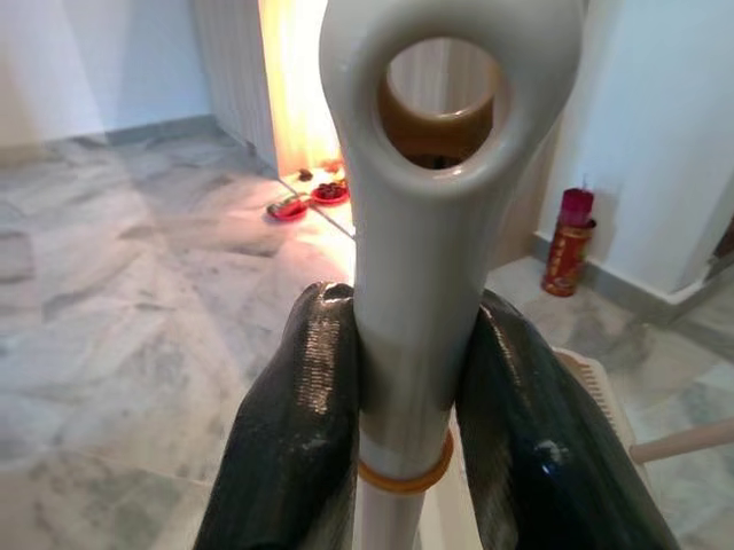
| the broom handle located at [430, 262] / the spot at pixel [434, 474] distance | 6.3 centimetres. |
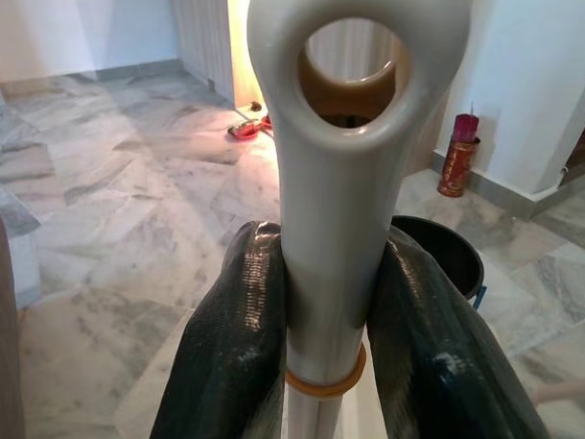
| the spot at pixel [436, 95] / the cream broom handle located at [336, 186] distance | 2.2 centimetres. |
